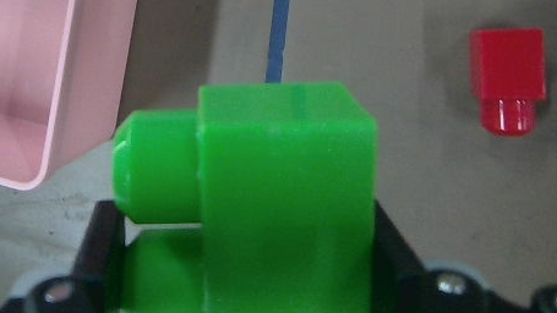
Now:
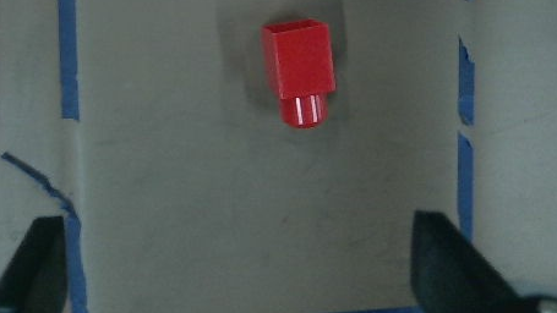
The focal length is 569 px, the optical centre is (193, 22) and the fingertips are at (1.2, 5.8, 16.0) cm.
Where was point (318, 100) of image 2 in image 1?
[525, 108]
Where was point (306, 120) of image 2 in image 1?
[509, 127]
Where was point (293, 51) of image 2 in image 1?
[501, 53]
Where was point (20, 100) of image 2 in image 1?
[232, 66]
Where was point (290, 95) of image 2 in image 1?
[493, 97]
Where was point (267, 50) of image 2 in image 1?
[473, 52]
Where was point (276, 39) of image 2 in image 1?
[483, 40]
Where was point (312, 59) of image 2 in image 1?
[522, 62]
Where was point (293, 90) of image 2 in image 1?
[497, 92]
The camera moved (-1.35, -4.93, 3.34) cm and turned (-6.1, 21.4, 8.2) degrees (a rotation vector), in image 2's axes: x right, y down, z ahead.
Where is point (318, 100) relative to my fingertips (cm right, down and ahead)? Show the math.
Match in image 1: (525, 108)
Lens distortion: small
With the camera's turn undone = (525, 108) rotated by (6.1, -21.4, -8.2) degrees = (284, 12)
Disparity in y = 12 - 100 = -88 px
Pixels from centre = 12 - 22 = -10 px
Depth = (focal length * move down - pixels from centre * move ahead) / disparity = (569 * (-4.93) - (-10) * 3.34) / (-88) = (-2805.17 - (-33.4)) / (-88) = -2771.77 / (-88) = 31.5 cm
Right of the camera = (x - centre x) * depth / focal length = (318 - 193) * 31.5 / 569 = 6.9 cm
Down from the camera = (y - centre y) * depth / focal length = (100 - 22) * 31.5 / 569 = 4.3 cm
From the fingertips = (right, down, depth) - fingertips = (6.9, 4.3, 31.5) - (1.2, 5.8, 16.0) = (5.7, -1.5, 15.5) cm
Would closing now pinch that exact spot? no
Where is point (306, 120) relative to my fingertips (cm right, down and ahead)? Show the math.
Match in image 1: (509, 127)
Lens distortion: small
With the camera's turn undone = (509, 127) rotated by (6.1, -21.4, -8.2) degrees = (274, 30)
Disparity in y = 30 - 120 = -90 px
Pixels from centre = 30 - 22 = 8 px
Depth = (focal length * move down - pixels from centre * move ahead) / disparity = (569 * (-4.93) - 8 * 3.34) / (-90) = (-2805.17 - 26.72) / (-90) = -2831.89 / (-90) = 31.5 cm
Right of the camera = (x - centre x) * depth / focal length = (306 - 193) * 31.5 / 569 = 6.3 cm
Down from the camera = (y - centre y) * depth / focal length = (120 - 22) * 31.5 / 569 = 5.4 cm
From the fingertips = (right, down, depth) - fingertips = (6.3, 5.4, 31.5) - (1.2, 5.8, 16.0) = (5.1, -0.4, 15.5) cm
Would closing now pinch that exact spot? no
